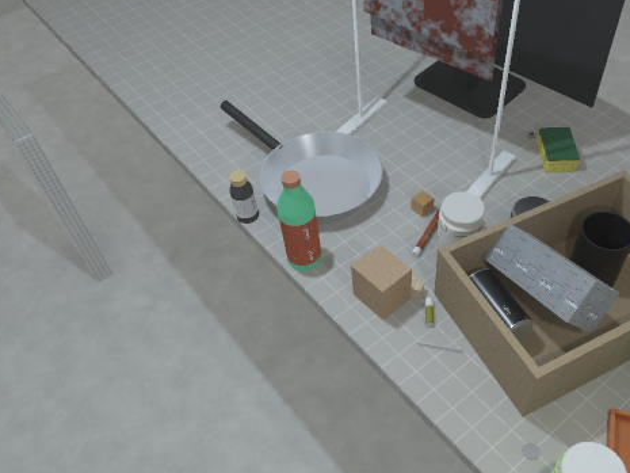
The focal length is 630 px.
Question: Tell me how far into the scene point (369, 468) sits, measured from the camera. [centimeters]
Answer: About 172.3 cm.

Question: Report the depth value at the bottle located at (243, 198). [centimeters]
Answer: About 117.6 cm.

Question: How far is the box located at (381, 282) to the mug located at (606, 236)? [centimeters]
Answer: About 40.4 cm.

